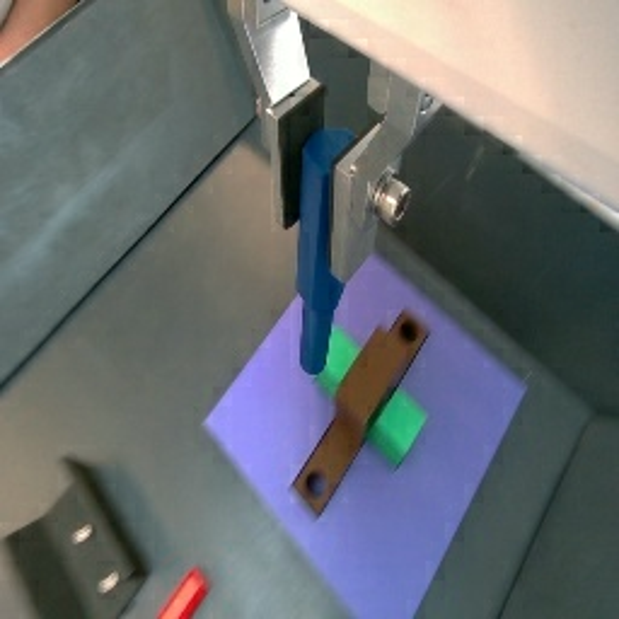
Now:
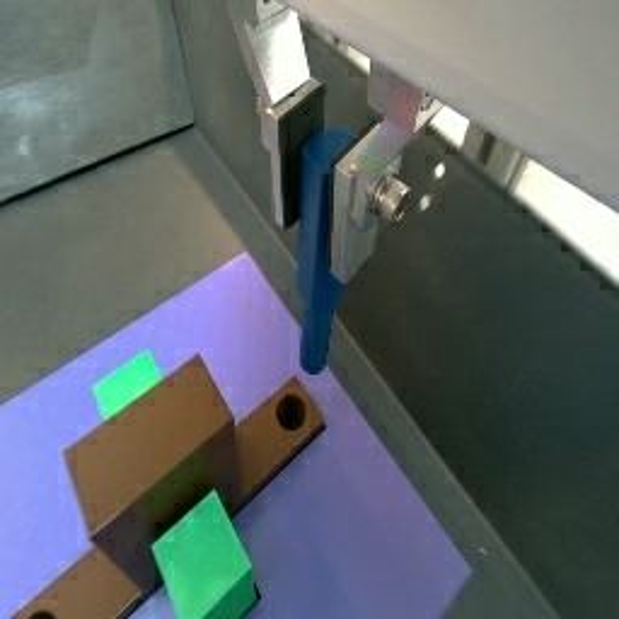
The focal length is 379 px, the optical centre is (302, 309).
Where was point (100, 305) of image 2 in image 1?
[244, 292]
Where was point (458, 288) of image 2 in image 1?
[501, 221]
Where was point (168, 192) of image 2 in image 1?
[257, 186]
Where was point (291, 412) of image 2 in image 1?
[408, 331]
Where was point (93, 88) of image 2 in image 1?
[180, 119]
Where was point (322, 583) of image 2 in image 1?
[448, 418]
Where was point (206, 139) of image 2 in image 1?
hidden
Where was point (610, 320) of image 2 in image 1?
[600, 229]
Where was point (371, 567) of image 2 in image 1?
[472, 402]
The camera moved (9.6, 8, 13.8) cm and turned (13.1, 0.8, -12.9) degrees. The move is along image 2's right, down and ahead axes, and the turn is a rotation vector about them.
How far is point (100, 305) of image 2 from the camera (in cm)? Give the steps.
Same point in image 1: (244, 292)
Lens distortion: small
Corrected for the turn = (244, 292) rotated by (-13.1, -0.8, 12.9) degrees = (233, 365)
Parallax in x = 233 - 100 = 133 px
Pixels from centre = 233 - 302 = -69 px
Depth = (focal length * move right - pixels from centre * move ahead) / parallax = (379 * 9.6 - (-69) * 13.8) / 133 = (3638.4 - (-952.2)) / 133 = 4590.6 / 133 = 34.5 cm
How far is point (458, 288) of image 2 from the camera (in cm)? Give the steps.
Same point in image 1: (501, 221)
Lens distortion: small, but non-square pixels can throw off triangulation
Estimated depth ~ 26.2 cm
